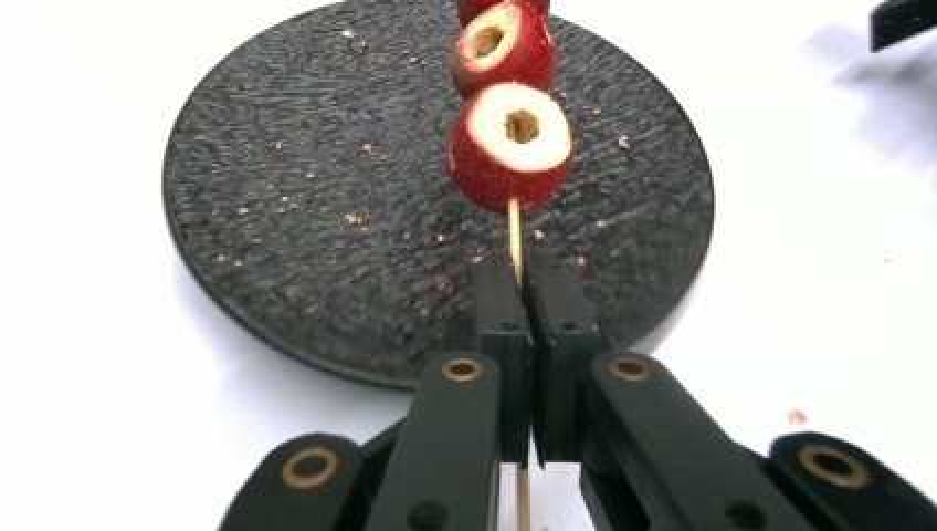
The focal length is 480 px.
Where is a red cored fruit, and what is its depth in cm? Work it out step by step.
Location: (511, 136)
Edge pixels: (491, 208), (531, 88)
Size in the image = √((531 - 491)² + (208 - 88)²) = 126 px
True size ≈ 2.5 cm
Depth = focal length · true size / size in the image = 480 · 2.5 / 126 = 9.5 cm
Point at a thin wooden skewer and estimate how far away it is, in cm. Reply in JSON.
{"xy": [511, 204], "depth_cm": 9.9}
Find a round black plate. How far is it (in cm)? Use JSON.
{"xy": [332, 237], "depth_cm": 17.0}
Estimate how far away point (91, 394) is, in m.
0.147
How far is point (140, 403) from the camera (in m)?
0.146
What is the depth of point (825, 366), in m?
0.173
